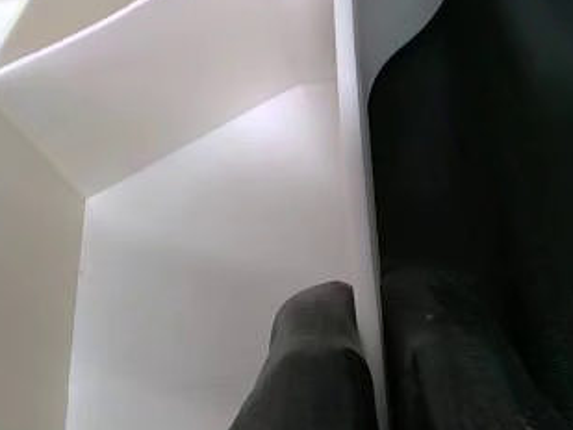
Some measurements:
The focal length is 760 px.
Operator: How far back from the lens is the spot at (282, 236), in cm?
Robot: ~13.6cm
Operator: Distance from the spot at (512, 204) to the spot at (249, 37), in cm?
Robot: ~5.5cm
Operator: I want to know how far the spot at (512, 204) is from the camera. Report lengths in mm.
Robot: ~118mm
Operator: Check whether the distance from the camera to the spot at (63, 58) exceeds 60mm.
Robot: Yes
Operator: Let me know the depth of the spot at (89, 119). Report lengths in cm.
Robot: ~14.0cm
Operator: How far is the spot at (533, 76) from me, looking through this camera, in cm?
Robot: ~12.7cm
